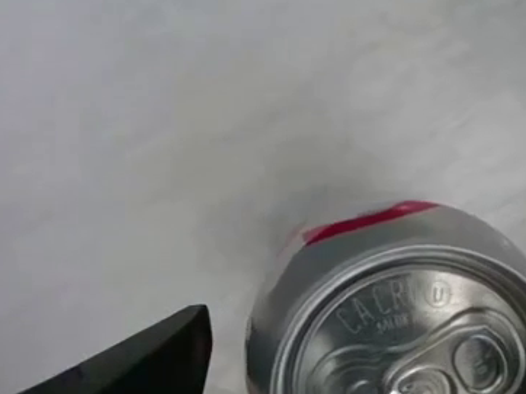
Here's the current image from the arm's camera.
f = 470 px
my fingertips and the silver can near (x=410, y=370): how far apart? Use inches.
1.0 in, roughly.

